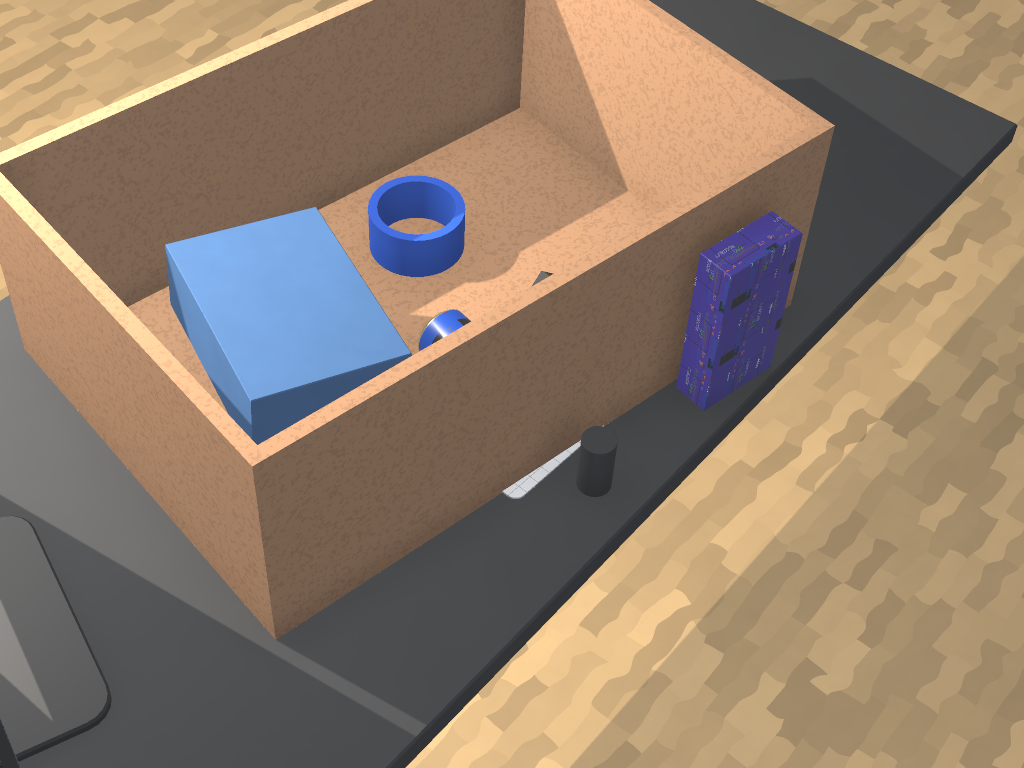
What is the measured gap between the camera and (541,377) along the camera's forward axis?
126.5cm

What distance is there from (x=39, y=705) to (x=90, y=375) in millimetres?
274

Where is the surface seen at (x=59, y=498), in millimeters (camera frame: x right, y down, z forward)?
(-382, 97, 1318)

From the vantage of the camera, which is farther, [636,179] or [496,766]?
[496,766]

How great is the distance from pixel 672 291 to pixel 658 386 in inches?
4.87

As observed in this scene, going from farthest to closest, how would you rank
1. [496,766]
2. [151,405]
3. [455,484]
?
[496,766] > [455,484] > [151,405]

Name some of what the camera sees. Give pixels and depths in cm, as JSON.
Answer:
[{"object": "box", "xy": [279, 319], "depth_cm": 128.7}]

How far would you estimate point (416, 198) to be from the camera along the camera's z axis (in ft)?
5.07

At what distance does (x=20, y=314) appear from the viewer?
4.520 ft

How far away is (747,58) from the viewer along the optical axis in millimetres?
1766

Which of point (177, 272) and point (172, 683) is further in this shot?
point (177, 272)

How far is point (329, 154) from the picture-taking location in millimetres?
1525

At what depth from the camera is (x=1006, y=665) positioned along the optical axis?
226.8 cm

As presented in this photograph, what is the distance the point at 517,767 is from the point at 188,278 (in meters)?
1.06

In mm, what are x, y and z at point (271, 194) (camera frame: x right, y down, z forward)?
(-232, -183, 1504)

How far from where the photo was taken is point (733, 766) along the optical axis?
7.030ft

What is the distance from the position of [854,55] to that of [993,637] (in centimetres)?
96.7

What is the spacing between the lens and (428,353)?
1.15 metres
